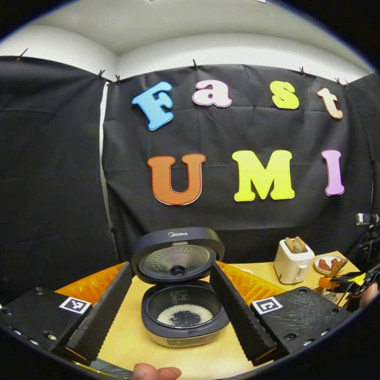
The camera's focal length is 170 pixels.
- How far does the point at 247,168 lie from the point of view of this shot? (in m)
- 0.840 meters
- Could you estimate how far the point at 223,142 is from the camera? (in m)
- 0.845 meters
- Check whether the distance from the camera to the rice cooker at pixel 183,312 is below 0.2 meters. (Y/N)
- N
